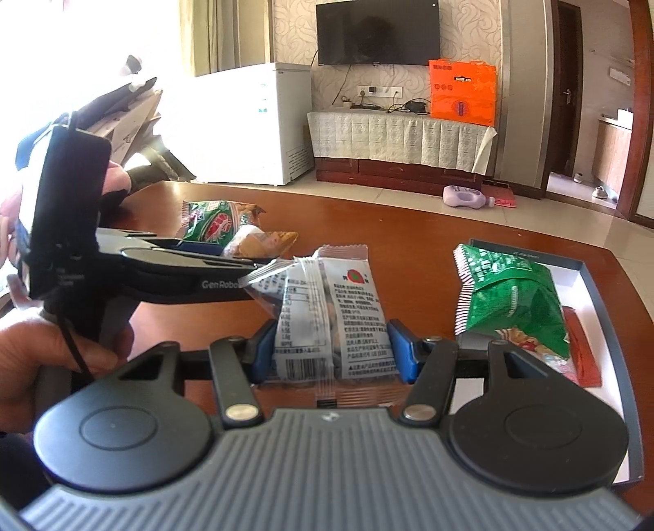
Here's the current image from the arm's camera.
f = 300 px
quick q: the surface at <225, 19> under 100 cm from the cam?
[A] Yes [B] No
[B]

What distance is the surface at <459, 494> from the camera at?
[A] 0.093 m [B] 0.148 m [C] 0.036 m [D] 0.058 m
[C]

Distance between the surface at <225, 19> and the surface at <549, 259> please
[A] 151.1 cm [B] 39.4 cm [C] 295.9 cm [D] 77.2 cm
[C]

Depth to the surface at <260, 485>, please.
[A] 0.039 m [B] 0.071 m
[A]

